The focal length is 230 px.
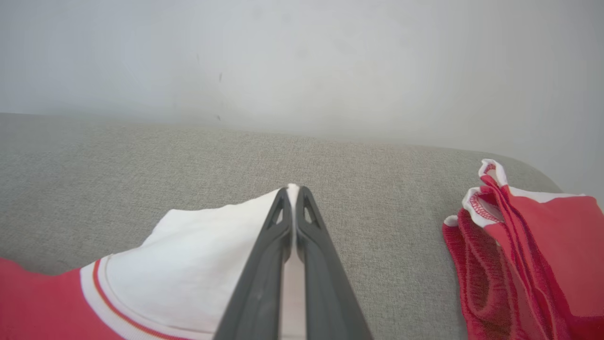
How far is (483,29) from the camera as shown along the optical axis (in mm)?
320

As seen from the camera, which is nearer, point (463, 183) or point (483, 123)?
point (463, 183)

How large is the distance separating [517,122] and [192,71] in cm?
60.6

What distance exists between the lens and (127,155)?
0.29 m

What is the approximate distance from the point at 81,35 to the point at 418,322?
65.2 centimetres

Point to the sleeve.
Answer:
[198, 264]

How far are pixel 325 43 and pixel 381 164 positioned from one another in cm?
22.5

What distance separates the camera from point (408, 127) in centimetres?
44.7

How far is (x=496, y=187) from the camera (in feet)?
0.54

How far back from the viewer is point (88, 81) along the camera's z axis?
1.503 feet

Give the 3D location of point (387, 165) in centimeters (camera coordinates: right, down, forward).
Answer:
(10.4, -2.7, 27.9)

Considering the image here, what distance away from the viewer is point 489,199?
0.17 m

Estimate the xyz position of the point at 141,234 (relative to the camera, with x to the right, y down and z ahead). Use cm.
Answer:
(-14.6, 4.3, 20.7)

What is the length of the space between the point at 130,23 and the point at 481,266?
1.880 ft

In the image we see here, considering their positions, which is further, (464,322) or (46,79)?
(46,79)

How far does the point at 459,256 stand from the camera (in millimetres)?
188

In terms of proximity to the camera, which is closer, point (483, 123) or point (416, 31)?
point (416, 31)

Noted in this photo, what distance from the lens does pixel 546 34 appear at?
0.31 m

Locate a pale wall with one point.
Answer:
[302,62]
